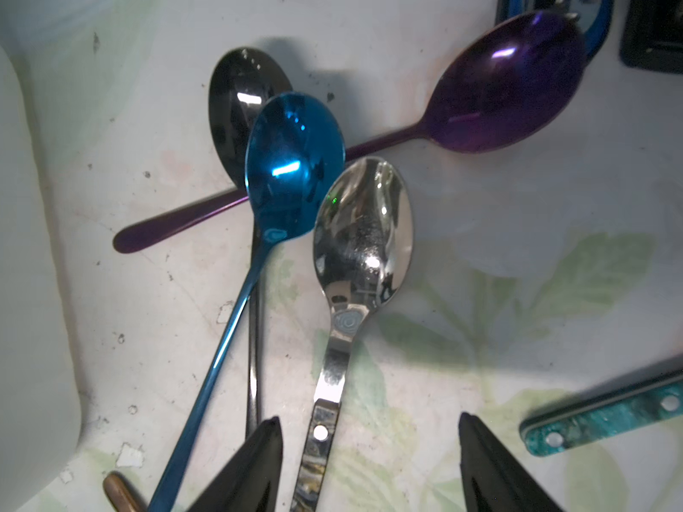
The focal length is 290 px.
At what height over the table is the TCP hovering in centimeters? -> 4
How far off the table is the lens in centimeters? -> 13
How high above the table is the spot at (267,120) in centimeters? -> 3
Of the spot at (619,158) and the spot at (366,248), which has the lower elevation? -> spot at (619,158)
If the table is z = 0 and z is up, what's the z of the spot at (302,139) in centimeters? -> 3
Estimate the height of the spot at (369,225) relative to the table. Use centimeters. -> 3
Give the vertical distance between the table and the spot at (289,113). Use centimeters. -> 3
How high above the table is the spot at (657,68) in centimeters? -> 0
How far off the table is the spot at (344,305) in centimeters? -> 2
